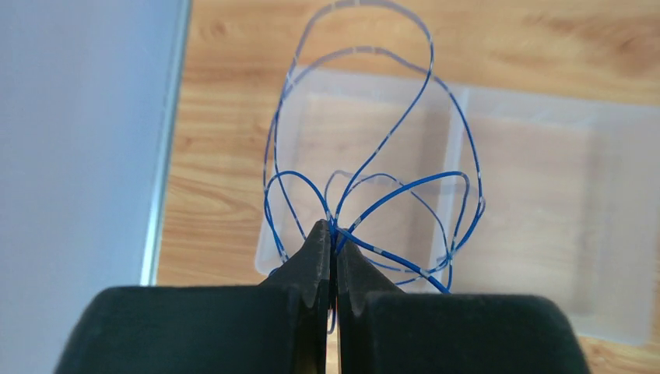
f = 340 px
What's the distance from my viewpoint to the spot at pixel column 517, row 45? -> 31.1 centimeters
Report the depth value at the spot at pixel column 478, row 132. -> 30.8 centimeters
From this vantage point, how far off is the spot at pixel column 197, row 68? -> 35.0 centimeters
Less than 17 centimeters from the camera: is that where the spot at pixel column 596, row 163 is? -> Nope
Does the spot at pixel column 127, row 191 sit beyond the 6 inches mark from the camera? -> Yep
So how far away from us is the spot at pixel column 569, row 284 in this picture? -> 29.1 centimeters
